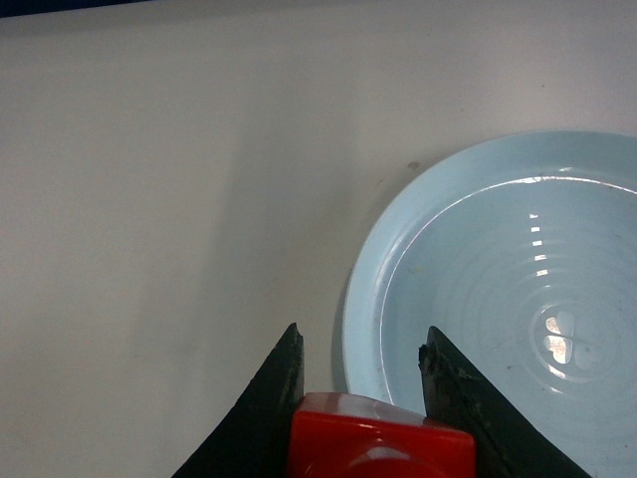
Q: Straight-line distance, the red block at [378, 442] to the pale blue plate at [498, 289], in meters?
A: 0.132
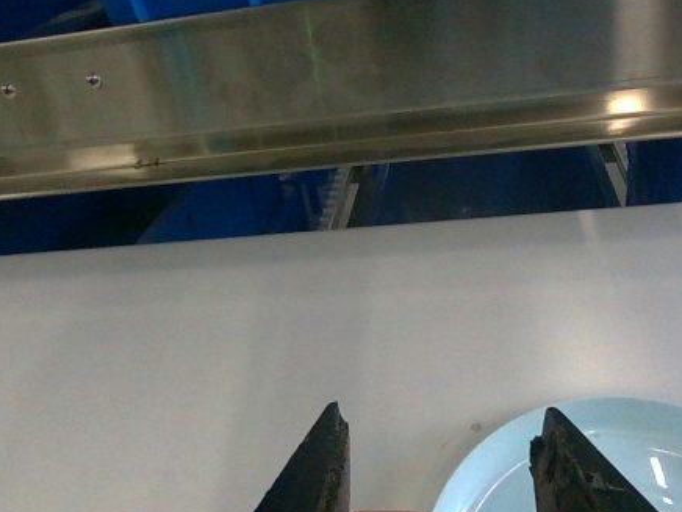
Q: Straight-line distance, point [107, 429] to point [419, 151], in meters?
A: 0.255
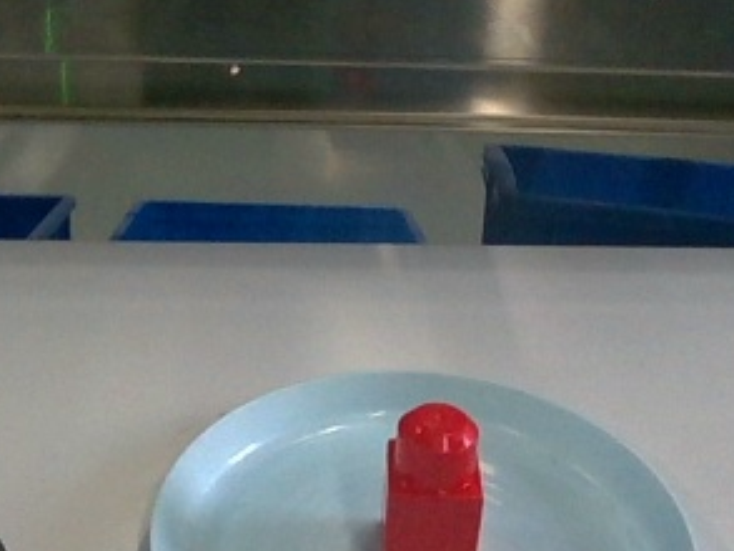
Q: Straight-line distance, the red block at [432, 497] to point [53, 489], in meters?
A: 0.151
